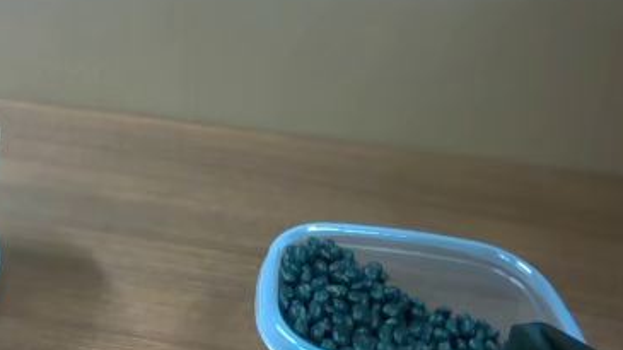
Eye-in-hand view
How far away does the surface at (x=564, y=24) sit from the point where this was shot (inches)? Looks like 23.2 inches.
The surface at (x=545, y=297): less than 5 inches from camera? No
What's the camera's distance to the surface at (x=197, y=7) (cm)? That's 57.2 centimetres.
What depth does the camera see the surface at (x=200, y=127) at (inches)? The depth is 24.3 inches.
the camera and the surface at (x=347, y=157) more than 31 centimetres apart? Yes
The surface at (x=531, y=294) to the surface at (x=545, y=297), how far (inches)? About 0.4 inches.
